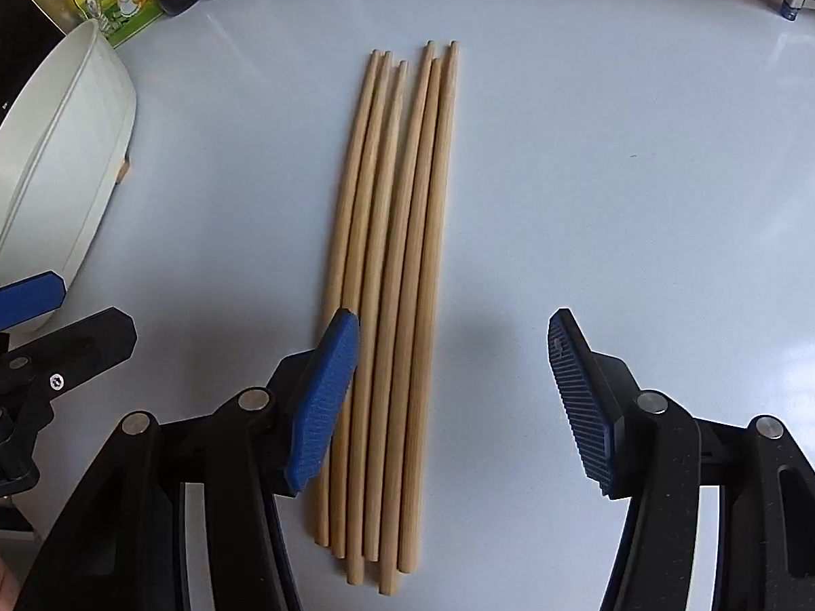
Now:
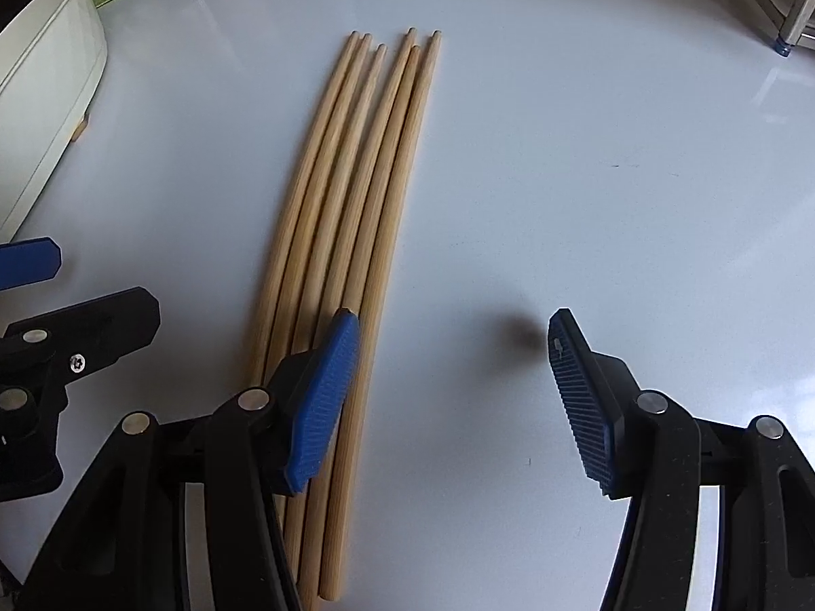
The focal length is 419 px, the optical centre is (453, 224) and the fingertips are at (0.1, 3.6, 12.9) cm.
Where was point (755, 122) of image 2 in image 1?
[768, 91]
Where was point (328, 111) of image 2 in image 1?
[362, 132]
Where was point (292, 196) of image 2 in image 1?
[340, 216]
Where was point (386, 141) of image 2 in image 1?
[421, 154]
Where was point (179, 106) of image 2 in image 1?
[216, 137]
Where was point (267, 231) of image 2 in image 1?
[321, 250]
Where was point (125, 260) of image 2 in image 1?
[181, 287]
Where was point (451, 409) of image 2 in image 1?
[499, 396]
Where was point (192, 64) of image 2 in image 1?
[222, 95]
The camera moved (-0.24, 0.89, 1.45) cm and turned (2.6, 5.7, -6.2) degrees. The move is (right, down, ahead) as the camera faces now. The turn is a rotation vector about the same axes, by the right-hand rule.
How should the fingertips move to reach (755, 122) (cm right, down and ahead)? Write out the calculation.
In image 1: (768, 91)
Lens distortion: too large to triangulate
Depth ≈ 16.2 cm
Right of the camera ≈ 14.9 cm
Down from the camera ≈ -5.1 cm
From the fingertips = (right, down, depth) − fingertips = (14.9, -5.1, 16.2) − (0.1, 3.6, 12.9) = (14.8, -8.7, 3.3) cm
Would the fingertips close on that exact spot? no
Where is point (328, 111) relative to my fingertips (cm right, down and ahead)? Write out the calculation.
In image 1: (362, 132)
Lens distortion: too large to triangulate
Depth ≈ 17.2 cm
Right of the camera ≈ -5.4 cm
Down from the camera ≈ -4.9 cm
From the fingertips = (right, down, depth) − fingertips = (-5.4, -4.9, 17.2) − (0.1, 3.6, 12.9) = (-5.5, -8.5, 4.3) cm
Would the fingertips close on that exact spot? no
